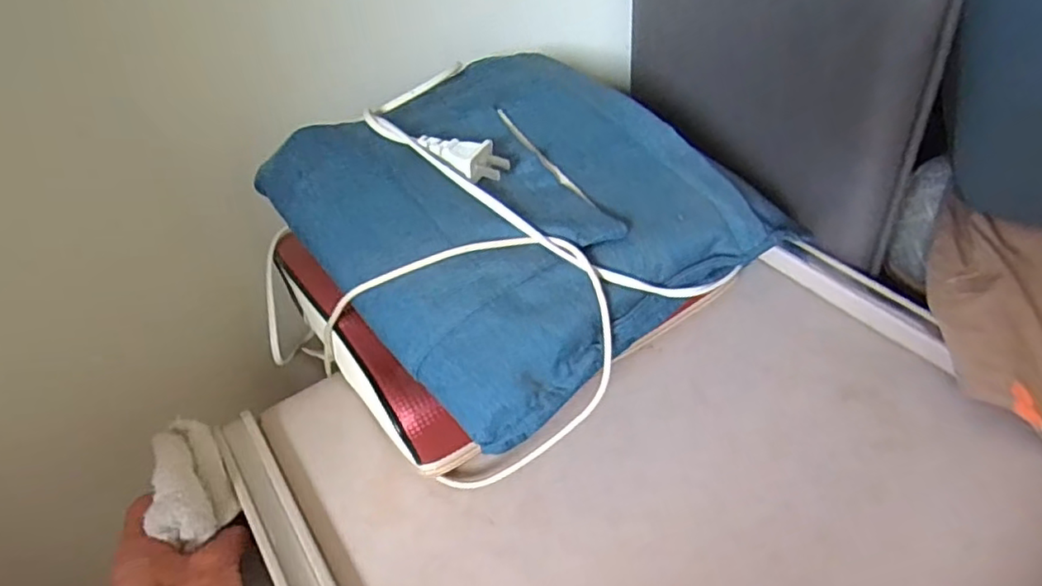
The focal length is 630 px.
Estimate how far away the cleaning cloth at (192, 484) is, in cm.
38.9
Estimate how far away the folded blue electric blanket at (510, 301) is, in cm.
39.3
